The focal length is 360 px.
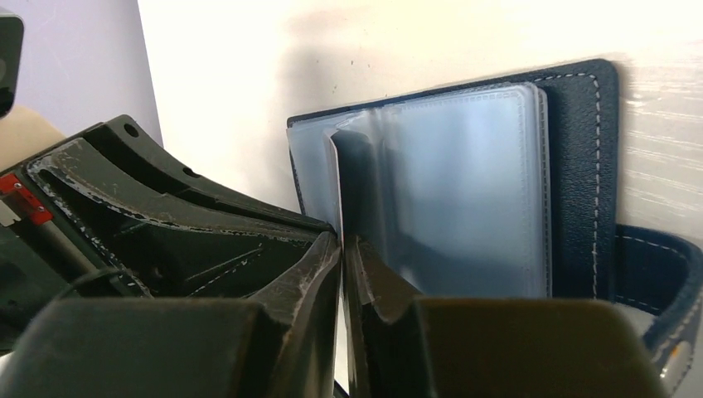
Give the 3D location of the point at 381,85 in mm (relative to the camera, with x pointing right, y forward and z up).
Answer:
(14, 149, 47)

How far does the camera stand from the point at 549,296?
0.10 meters

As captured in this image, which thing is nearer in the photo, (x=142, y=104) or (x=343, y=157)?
(x=343, y=157)

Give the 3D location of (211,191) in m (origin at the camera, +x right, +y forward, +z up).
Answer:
(-0.065, 0.170, 0.003)

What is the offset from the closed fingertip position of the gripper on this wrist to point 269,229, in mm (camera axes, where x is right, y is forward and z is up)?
(-33, 12, 4)

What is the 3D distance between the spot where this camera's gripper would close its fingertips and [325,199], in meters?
0.03

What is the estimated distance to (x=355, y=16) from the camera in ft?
0.50

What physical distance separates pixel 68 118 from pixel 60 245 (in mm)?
502

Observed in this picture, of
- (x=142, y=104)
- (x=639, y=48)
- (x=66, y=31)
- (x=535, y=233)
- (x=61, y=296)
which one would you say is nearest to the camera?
(x=639, y=48)

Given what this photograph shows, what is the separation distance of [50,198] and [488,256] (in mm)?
149

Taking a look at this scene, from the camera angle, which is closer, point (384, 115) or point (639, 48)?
point (639, 48)

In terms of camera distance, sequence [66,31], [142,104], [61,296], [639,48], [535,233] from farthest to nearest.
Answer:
[142,104], [66,31], [61,296], [535,233], [639,48]

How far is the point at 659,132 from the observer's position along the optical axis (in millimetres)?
81

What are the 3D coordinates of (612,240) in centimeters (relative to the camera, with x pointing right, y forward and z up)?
(6.9, 9.2, -1.1)

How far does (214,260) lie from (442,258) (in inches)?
3.75

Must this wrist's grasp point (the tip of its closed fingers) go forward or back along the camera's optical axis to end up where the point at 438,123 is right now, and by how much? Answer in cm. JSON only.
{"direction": "back", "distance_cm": 3.0}

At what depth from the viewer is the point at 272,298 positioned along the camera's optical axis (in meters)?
0.08

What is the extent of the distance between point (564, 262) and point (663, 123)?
42 mm

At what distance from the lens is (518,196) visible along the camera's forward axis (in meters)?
0.10

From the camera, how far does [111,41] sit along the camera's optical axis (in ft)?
1.69

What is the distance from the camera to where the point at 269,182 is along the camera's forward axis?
0.26m

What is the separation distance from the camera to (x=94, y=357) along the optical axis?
0.099 ft

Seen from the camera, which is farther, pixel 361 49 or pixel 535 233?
pixel 361 49

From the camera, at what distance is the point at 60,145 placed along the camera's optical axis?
0.13m

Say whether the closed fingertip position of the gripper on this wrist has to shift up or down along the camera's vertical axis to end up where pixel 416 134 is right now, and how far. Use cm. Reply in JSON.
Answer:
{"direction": "up", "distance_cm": 4.0}

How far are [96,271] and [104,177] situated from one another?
0.121 feet

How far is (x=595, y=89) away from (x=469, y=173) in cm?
3.9
